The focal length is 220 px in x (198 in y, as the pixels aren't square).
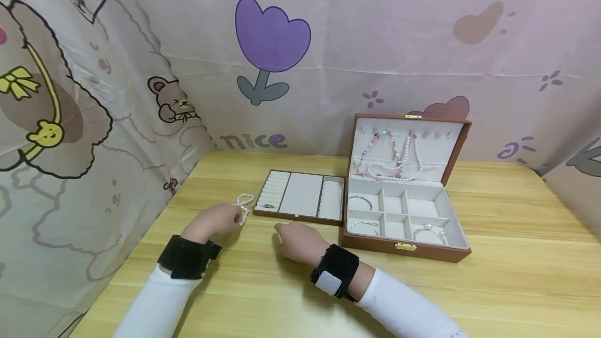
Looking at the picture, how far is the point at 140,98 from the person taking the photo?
1.517 ft

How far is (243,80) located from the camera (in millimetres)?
491

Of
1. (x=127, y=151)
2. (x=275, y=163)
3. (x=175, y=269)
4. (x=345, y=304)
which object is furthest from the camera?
(x=275, y=163)

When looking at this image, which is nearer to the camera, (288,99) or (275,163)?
(288,99)

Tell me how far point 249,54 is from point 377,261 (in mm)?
531

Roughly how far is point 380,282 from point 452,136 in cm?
37.3

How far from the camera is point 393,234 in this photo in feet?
1.57

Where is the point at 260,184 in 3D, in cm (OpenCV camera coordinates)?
(-12.2, 4.8, 58.0)

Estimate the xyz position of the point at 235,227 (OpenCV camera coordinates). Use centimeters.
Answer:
(-14.0, 13.1, 42.9)

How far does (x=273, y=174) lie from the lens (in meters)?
0.60

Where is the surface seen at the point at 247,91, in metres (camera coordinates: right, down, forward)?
(-0.139, -0.200, 0.514)

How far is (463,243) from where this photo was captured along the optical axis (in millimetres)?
407

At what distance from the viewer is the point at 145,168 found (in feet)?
1.61

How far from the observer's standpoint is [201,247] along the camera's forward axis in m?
0.34

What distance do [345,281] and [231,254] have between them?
255mm

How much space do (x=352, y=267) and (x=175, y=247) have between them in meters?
0.27

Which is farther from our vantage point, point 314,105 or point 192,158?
point 192,158

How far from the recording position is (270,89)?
0.51 metres

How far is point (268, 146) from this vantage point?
677mm

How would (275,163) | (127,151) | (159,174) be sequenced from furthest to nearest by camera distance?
(275,163), (159,174), (127,151)

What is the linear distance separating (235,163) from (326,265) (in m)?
0.45

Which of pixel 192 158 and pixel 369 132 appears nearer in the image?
pixel 369 132

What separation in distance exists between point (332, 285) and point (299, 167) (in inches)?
15.07
